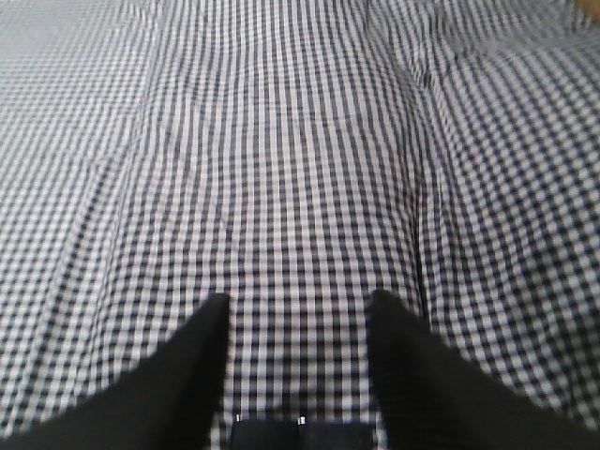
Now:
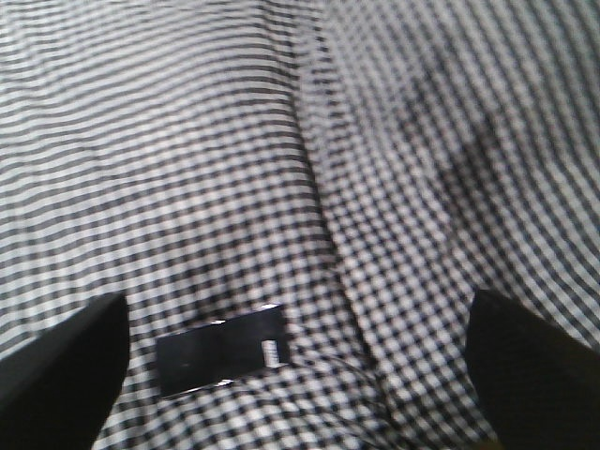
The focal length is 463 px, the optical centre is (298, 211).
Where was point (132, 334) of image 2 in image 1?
[224, 404]
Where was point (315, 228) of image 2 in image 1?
hidden
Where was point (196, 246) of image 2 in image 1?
[299, 334]
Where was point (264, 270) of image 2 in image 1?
[359, 379]
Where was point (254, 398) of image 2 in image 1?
out of view
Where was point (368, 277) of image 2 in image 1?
hidden
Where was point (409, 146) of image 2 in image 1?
[531, 294]
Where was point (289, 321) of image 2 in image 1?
[374, 443]
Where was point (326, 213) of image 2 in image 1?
hidden
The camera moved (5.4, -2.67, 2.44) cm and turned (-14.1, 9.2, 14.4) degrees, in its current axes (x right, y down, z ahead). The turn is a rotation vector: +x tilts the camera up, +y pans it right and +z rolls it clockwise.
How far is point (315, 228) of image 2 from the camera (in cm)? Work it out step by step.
Same point in image 1: hidden, so can't triangulate
Depth by eye ≈ 61.8 cm
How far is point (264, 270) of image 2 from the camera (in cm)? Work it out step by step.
Same point in image 1: (359, 379)
Lens distortion: small
Without the rotation = (359, 379) rotated by (14.1, -9.2, -14.4) degrees = (307, 248)
Shift in x = 307 − 264 = 43 px
Pixels from centre = 307 − 298 = 9 px
Depth = (focal length × move right − pixels from centre × move ahead) / shift = (463 × 5.4 − 9 × 2.44) / 43 = (2500.2 − 21.96) / 43 = 2478.24 / 43 = 57.6 cm
